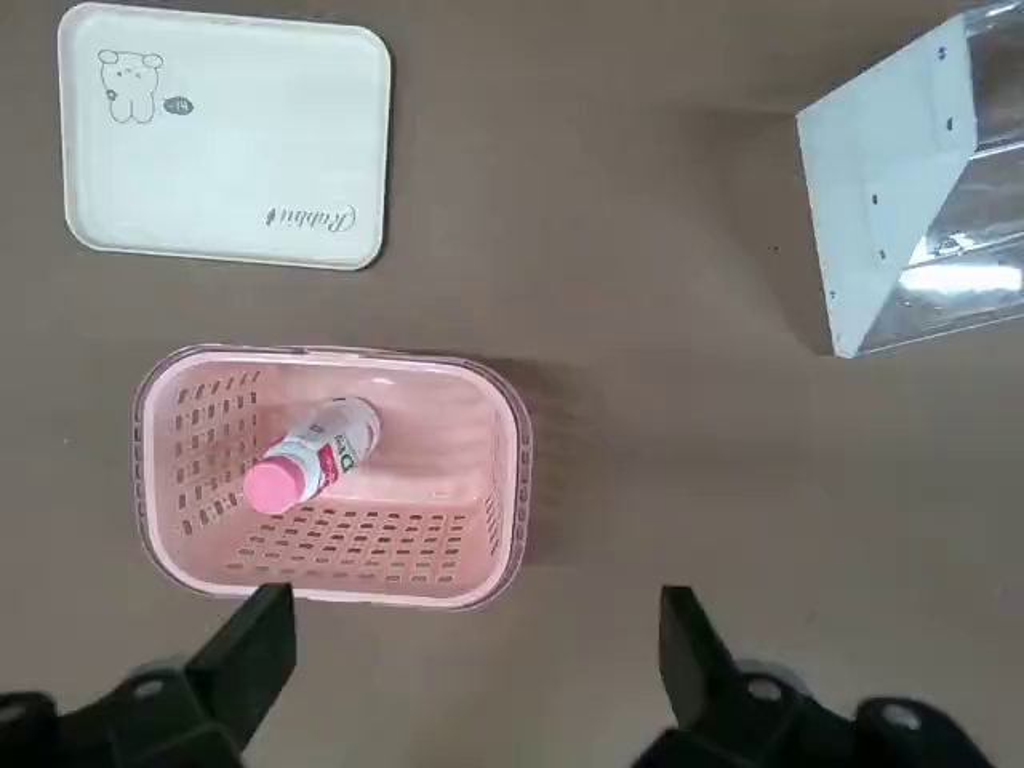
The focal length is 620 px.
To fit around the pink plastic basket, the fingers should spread 0.20 meters.
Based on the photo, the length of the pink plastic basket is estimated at 0.30 meters.
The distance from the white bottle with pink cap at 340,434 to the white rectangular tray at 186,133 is 0.34 meters.
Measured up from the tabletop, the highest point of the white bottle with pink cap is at 0.21 meters.
